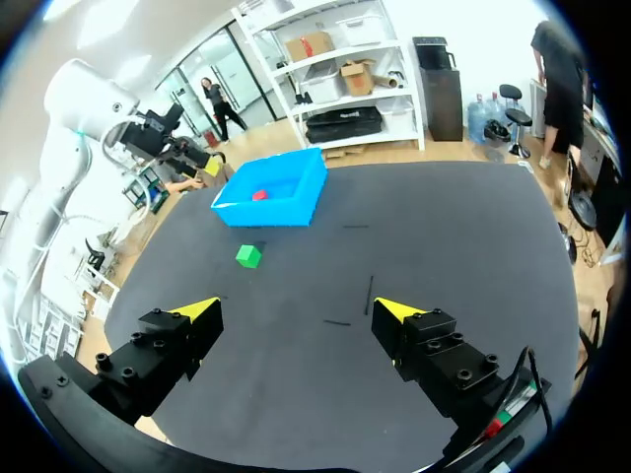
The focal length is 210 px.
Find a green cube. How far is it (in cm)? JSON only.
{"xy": [247, 256], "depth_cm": 35.6}
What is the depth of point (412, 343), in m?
0.07
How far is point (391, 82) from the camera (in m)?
1.24
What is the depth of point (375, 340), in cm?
21.8
